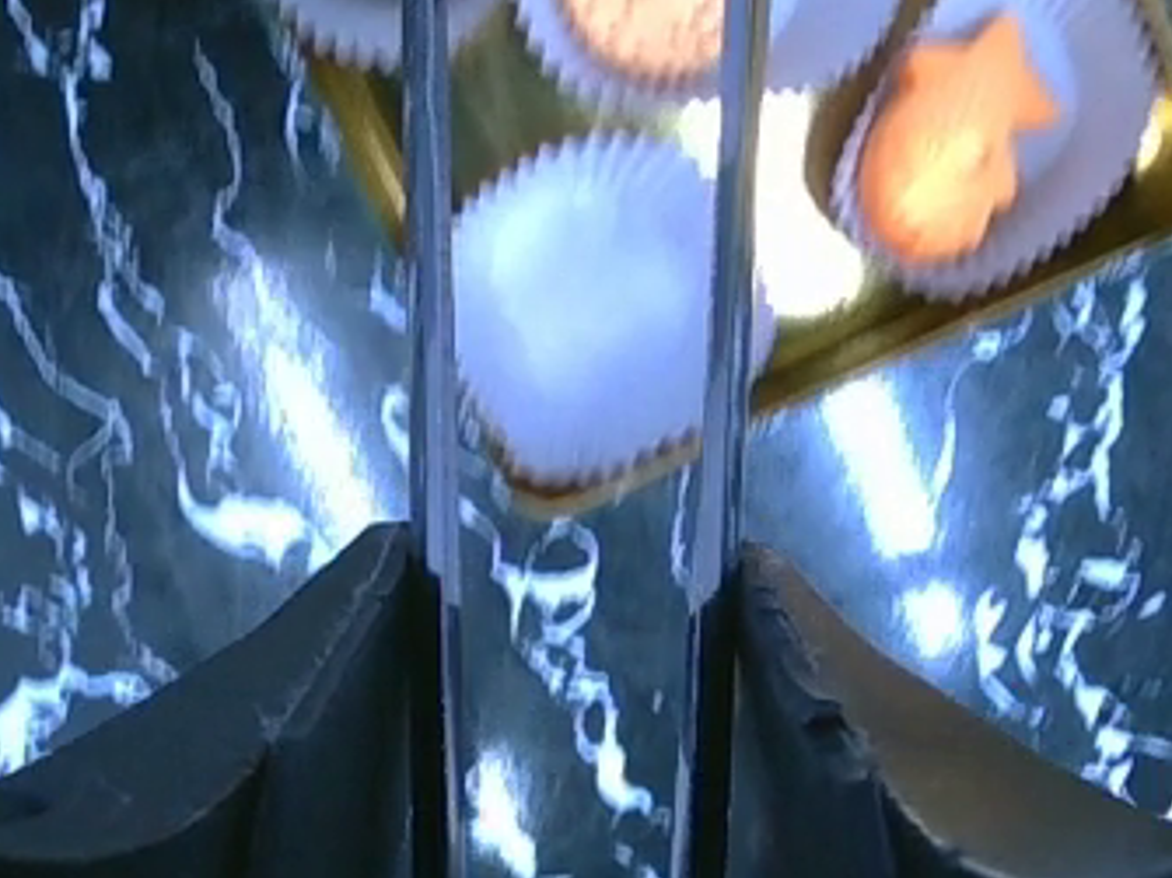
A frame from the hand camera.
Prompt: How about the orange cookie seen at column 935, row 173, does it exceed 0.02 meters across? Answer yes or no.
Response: Yes.

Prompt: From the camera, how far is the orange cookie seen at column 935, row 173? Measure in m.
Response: About 0.305 meters.

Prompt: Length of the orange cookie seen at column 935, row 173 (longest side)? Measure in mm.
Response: About 58 millimeters.

